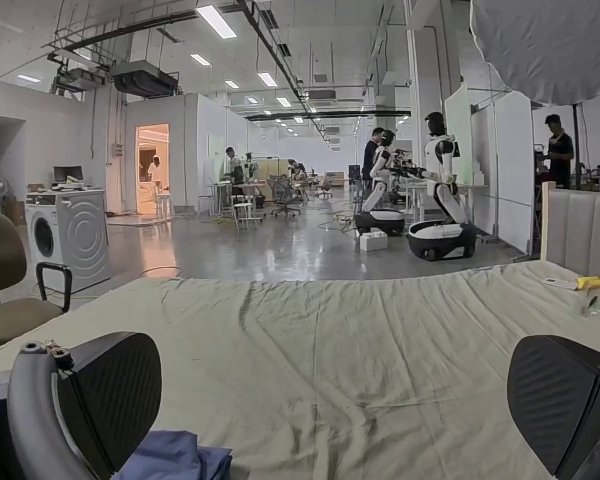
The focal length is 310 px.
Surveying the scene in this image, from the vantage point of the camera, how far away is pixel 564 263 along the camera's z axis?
103.0 centimetres

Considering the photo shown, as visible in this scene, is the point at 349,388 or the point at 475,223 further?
the point at 475,223

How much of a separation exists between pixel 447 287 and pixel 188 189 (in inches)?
273.73

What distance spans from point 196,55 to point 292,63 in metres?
2.681

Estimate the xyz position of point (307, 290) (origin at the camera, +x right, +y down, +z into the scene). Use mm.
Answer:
(26, 200, 1228)

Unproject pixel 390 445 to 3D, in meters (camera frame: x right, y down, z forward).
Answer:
(0.140, 0.362, 0.453)

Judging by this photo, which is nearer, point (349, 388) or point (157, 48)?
point (349, 388)

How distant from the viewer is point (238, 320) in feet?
3.206

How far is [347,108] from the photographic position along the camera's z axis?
737.0 cm

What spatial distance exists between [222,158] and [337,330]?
761.9 cm

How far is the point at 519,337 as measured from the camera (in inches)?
26.93

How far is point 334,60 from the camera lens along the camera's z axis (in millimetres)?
7382

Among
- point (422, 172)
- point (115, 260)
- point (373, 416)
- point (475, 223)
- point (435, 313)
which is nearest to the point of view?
point (373, 416)

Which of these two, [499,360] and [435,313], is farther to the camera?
[435,313]

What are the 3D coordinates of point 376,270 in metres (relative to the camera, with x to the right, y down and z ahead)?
(0.738, 0.311, 2.982)

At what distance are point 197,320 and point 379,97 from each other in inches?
294.85

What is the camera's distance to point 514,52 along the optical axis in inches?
39.44

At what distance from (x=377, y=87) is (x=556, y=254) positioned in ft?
23.600

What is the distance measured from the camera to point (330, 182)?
7.219m

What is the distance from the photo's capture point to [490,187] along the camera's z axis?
346.4 cm

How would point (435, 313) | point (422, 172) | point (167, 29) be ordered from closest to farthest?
point (435, 313) < point (422, 172) < point (167, 29)

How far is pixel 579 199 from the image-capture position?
35.55 inches

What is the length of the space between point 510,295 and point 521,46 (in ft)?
3.616
